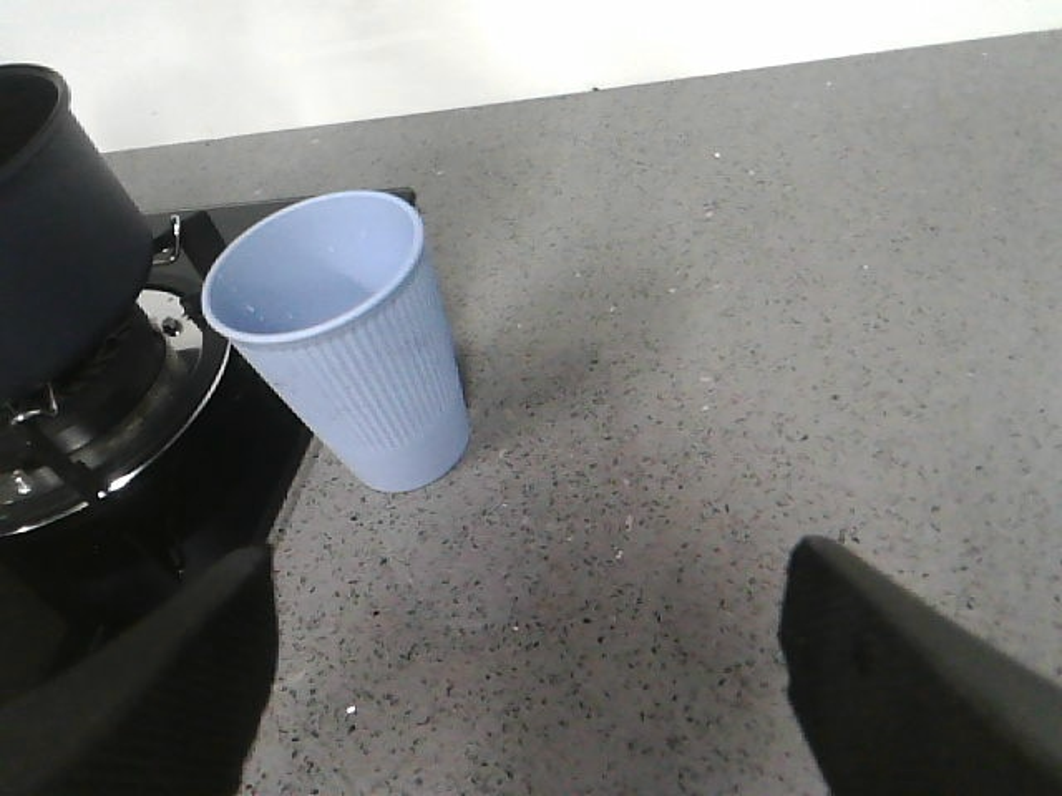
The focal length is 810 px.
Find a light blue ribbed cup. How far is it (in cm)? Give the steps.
Location: (326, 297)
Endpoints: (266, 219), (469, 430)
Span in the image = √((469 − 266)² + (430 − 219)²) = 293 px
Physical span ≈ 11.7 cm
Distance = focal length × physical span / span in the image = 810 × 11.7 / 293 = 32.3 cm
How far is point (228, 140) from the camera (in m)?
0.612
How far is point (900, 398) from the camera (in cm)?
32.2
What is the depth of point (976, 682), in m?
0.076
